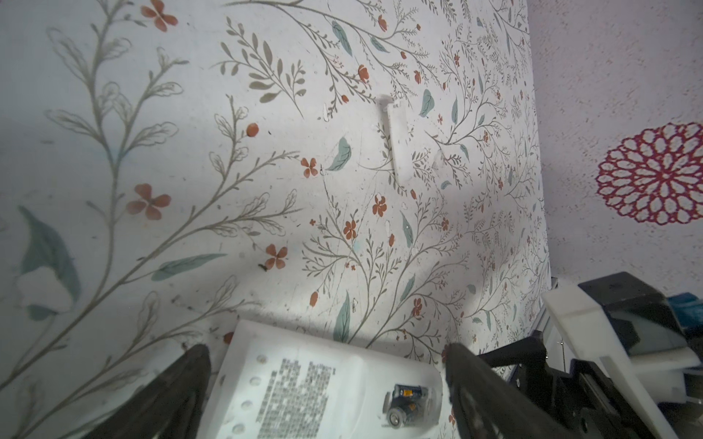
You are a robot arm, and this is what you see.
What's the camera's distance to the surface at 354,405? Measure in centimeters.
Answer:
14.3 cm
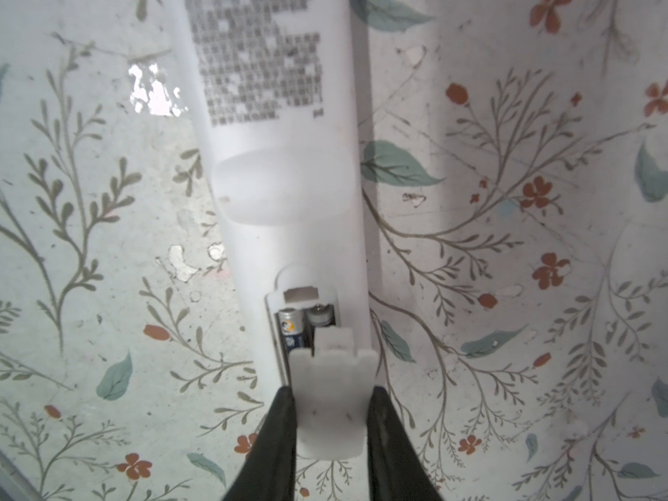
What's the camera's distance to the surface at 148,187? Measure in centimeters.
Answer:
10.1 cm
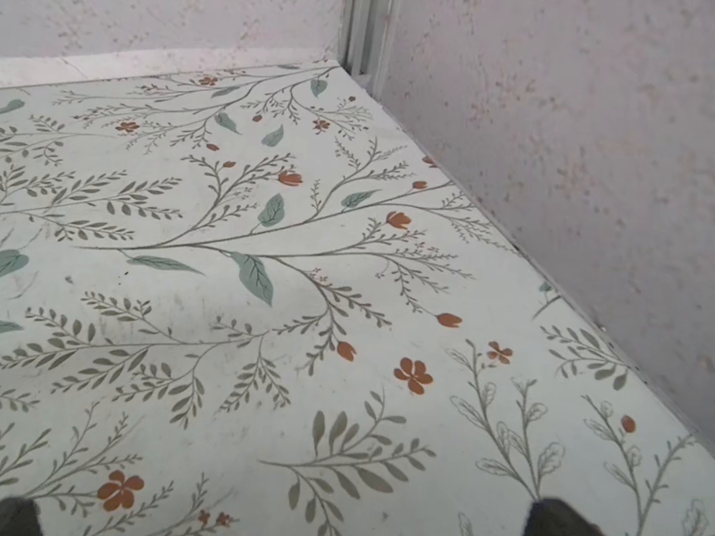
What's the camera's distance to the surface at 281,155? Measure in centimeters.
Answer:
34.4 cm
